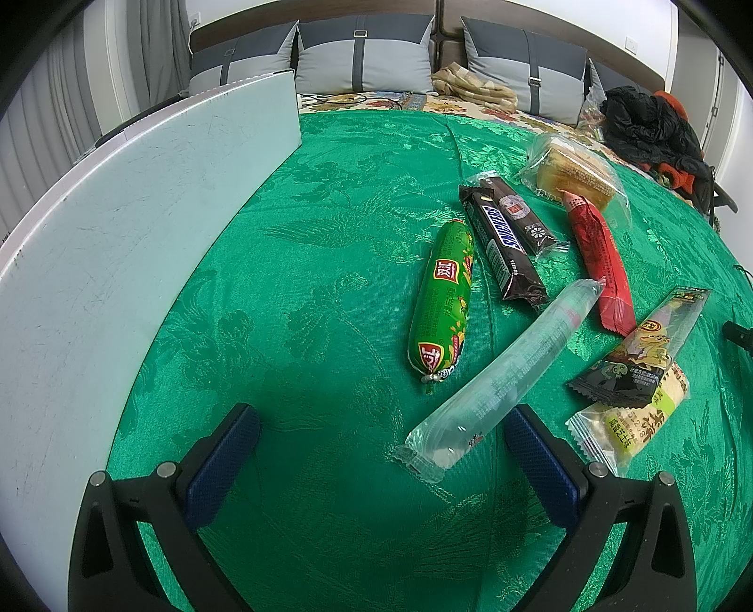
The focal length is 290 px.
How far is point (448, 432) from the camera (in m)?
0.099
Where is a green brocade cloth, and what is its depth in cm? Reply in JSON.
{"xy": [330, 264], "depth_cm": 16.5}
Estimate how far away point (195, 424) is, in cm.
10.7
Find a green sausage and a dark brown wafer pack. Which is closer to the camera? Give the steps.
Green sausage: pixel (443, 297), depth ≈ 12.5 cm
Dark brown wafer pack: pixel (518, 207), depth ≈ 18.2 cm
Compare the depths: 12.5 < 18.2
Answer: green sausage
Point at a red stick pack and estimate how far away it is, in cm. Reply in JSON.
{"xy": [603, 264], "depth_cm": 14.5}
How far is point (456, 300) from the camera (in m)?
0.125
